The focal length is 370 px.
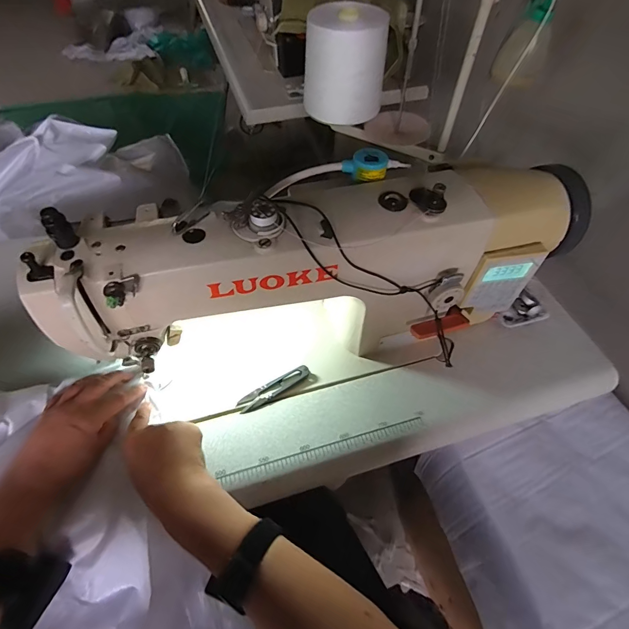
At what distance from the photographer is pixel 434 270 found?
1.369 feet

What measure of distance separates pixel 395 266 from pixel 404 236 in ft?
0.120

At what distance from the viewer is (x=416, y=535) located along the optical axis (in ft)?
3.384

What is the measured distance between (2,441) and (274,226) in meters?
0.383

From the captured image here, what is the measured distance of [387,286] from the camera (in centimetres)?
41.3

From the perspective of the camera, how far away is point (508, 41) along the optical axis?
21.82 inches

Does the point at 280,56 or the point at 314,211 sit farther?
the point at 280,56

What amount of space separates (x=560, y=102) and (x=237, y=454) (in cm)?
93.4

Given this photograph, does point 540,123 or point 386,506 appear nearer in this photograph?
point 540,123

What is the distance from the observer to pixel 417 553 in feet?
3.353

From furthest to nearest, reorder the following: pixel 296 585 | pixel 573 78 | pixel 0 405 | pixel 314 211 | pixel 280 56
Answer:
1. pixel 280 56
2. pixel 573 78
3. pixel 0 405
4. pixel 314 211
5. pixel 296 585

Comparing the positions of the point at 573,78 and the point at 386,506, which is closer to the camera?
the point at 573,78

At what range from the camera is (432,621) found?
0.564 meters

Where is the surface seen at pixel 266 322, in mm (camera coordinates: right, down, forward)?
(-71, 11, 547)

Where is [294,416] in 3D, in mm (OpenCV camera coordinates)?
(-26, 131, 472)

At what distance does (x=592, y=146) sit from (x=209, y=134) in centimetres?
238.7

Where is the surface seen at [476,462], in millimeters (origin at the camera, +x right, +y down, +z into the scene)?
(281, 257, 641)

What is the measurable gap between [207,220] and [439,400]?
14.60 inches

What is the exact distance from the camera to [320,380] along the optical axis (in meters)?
0.505

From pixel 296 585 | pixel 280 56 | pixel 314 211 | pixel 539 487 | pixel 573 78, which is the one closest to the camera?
pixel 296 585

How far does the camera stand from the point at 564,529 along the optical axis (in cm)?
58.0

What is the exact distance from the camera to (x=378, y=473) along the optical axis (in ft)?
3.720

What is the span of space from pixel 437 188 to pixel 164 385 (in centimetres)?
40.8
